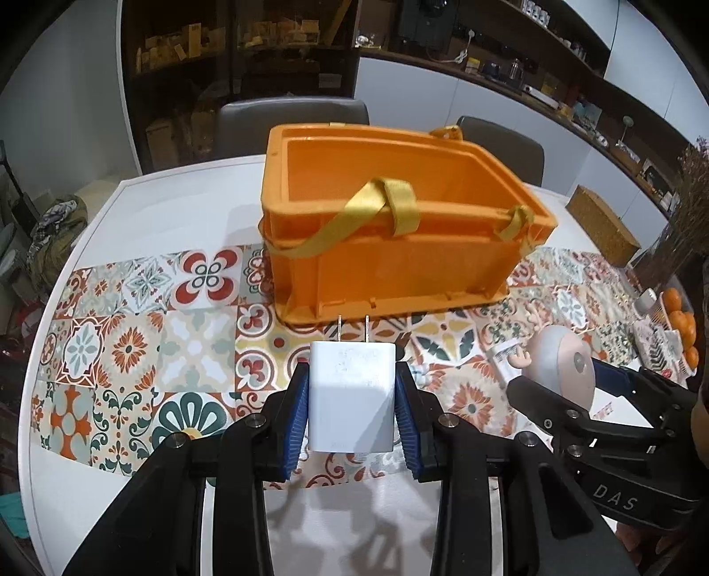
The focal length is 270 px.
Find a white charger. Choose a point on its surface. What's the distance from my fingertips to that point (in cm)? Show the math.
Where the fingertips would meet: pixel (350, 372), depth: about 13.1 cm
White charger: pixel (350, 387), depth: about 10.4 cm
Ahead = object depth - fingertip depth = 10.4 - 13.1 = -2.7 cm
Right of the fingertips: about 0.0 cm
Down from the fingertips: about -0.1 cm
Total distance = sqrt(ahead^2 + right^2 + down^2) = sqrt((-2.7)^2 + 0.0^2 + (-0.1)^2) = 2.7 cm
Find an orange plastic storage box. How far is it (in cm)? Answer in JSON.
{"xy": [451, 261], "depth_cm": 25.4}
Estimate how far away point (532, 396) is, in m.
0.113
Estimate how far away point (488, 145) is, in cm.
59.3
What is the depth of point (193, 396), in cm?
22.0
